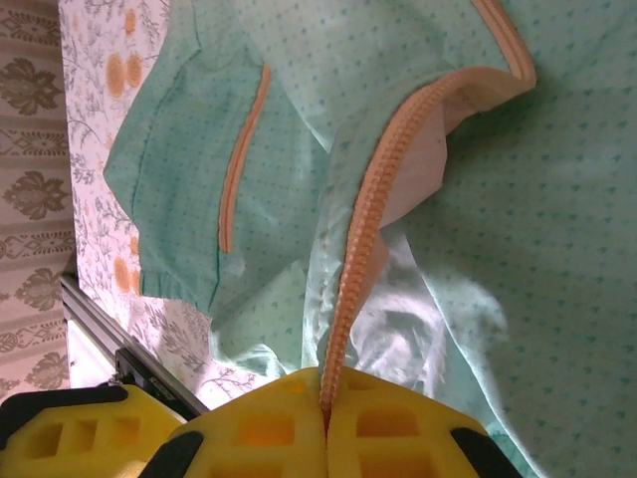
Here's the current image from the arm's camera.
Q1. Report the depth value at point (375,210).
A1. Maybe 2.9 in.

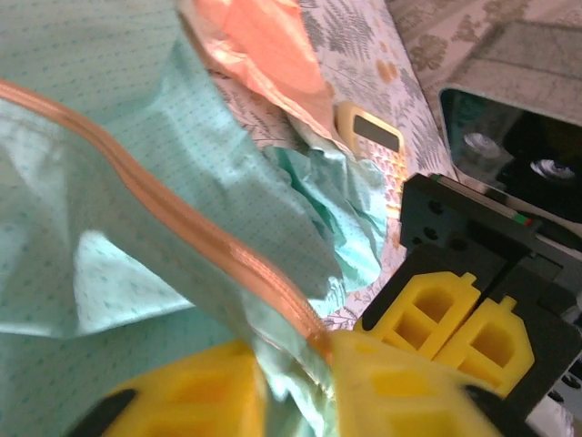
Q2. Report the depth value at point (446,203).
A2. Maybe 5.2 in.

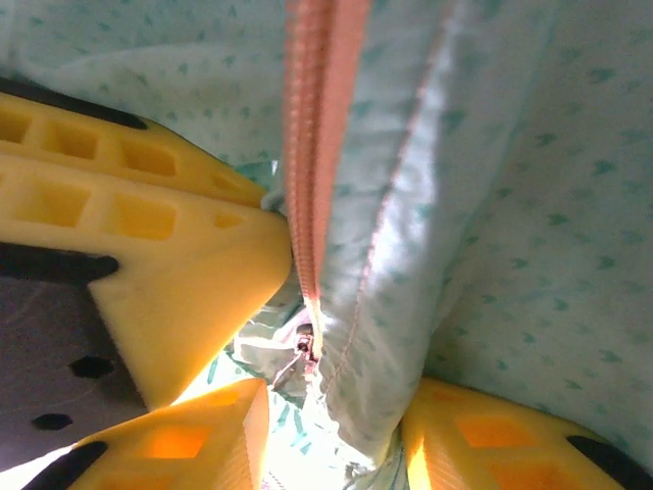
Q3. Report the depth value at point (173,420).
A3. Maybe 2.8 in.

